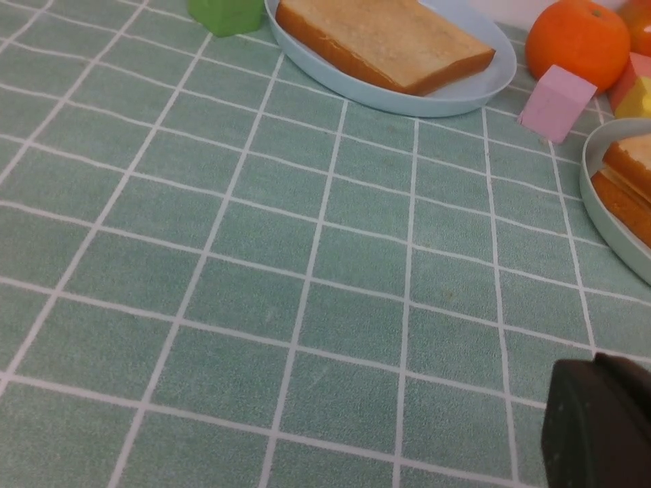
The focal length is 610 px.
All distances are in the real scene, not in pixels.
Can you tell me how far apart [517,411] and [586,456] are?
0.198 m

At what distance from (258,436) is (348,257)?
112 mm

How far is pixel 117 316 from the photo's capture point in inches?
10.16

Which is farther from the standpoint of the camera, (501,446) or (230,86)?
(230,86)

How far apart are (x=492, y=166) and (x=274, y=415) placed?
24.3cm

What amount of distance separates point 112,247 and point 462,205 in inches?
7.99

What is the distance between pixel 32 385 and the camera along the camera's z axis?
0.228 meters

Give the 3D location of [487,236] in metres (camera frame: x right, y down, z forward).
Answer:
(0.095, -0.004, 0.357)

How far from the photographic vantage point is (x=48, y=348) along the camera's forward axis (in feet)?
0.790

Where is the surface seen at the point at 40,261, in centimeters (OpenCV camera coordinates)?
(-12.2, 0.8, 26.9)

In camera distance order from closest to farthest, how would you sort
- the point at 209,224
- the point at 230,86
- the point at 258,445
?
the point at 258,445
the point at 209,224
the point at 230,86

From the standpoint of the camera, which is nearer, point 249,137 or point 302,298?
point 302,298

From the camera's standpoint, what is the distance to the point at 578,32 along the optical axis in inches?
17.55

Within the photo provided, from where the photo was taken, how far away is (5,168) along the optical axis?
0.996 ft

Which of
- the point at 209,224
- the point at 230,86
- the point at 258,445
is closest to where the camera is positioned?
the point at 258,445

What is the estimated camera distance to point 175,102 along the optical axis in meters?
0.378

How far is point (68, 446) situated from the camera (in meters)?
0.215

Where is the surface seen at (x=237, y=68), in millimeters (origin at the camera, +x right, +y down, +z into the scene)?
(-59, -119, 418)

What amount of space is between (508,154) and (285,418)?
264 mm

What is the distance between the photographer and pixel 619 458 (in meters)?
0.083

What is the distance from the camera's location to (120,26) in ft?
1.389

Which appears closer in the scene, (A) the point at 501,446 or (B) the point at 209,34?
(A) the point at 501,446

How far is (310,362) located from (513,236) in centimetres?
16.4
